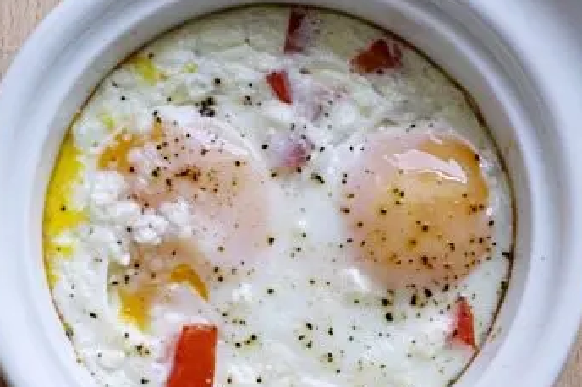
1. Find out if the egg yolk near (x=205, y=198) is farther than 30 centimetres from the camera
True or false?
True.
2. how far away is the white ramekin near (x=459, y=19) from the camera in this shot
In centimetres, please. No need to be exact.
Approximately 48 centimetres.
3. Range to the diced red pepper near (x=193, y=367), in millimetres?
Approximately 485 millimetres.
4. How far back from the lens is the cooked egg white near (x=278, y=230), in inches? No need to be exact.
Approximately 19 inches.
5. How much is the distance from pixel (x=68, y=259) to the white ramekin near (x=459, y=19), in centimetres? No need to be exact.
Approximately 11 centimetres.
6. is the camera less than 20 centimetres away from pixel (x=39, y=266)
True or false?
False.
